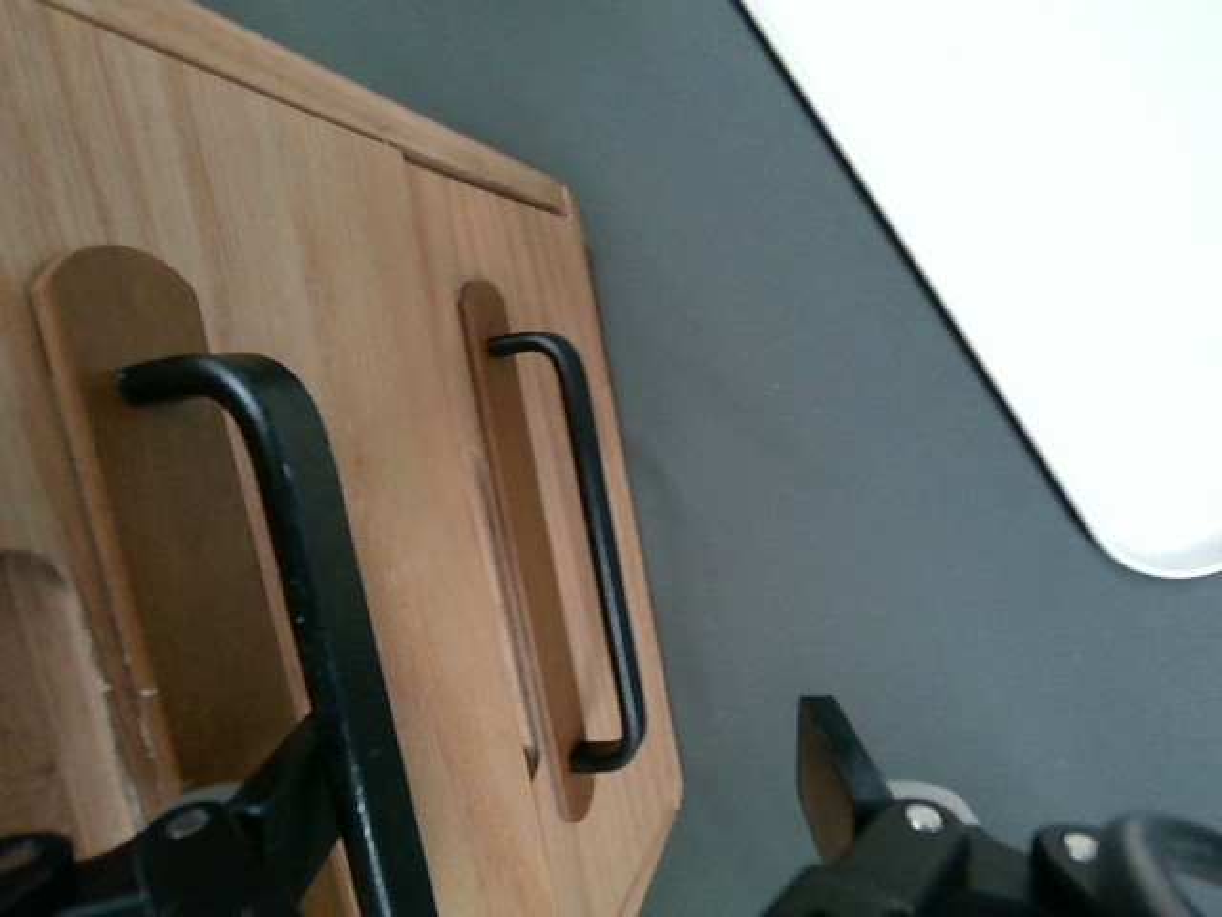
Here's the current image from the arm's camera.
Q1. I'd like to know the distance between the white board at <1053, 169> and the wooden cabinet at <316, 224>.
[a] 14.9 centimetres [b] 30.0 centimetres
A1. [b]

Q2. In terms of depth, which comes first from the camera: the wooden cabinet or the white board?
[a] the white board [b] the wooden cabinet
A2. [b]

